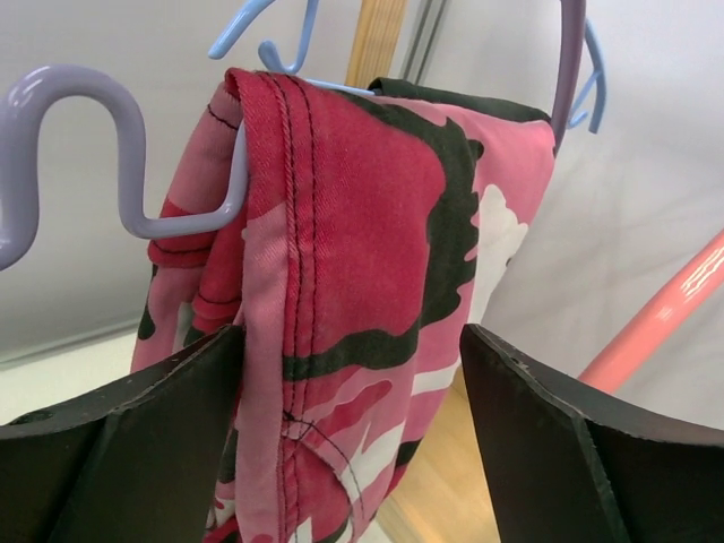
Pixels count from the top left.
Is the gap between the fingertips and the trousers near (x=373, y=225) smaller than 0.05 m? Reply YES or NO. YES
